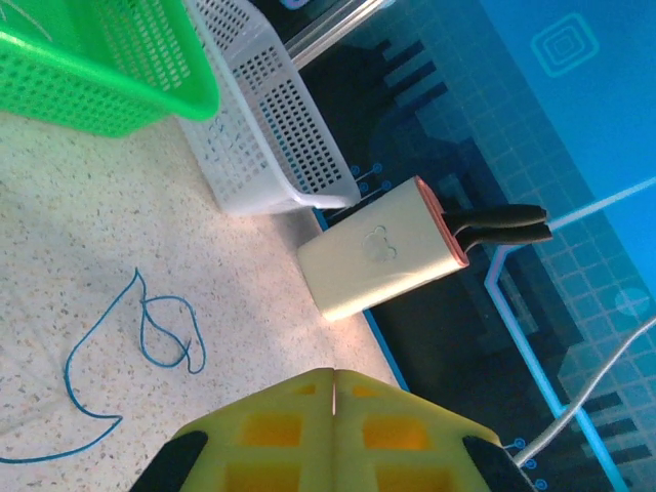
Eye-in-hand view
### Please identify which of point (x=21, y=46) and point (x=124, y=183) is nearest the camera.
That's point (x=21, y=46).

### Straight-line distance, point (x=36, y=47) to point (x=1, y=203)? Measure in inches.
That's roughly 4.2 in.

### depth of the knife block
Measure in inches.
Close to 20.6 in.

